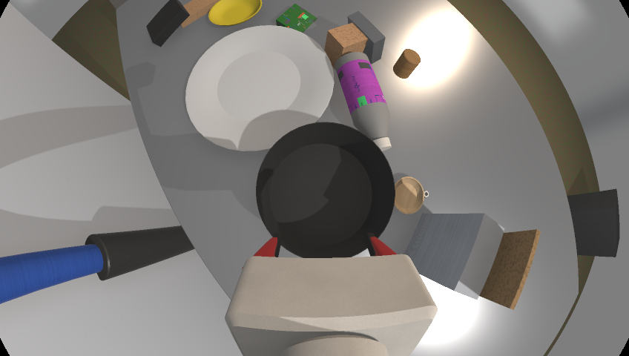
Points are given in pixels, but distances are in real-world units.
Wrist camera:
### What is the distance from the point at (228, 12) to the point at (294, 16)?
~14.4 centimetres

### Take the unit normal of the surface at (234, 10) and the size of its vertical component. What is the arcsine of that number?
~89 deg

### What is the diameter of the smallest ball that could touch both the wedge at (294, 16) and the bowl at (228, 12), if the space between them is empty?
~4.4 centimetres

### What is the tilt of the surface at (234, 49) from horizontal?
~19 deg

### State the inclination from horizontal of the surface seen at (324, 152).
~0 deg

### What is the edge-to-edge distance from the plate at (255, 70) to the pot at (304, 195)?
~0.7 centimetres

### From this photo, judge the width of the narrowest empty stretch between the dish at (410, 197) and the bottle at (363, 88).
~4.8 centimetres

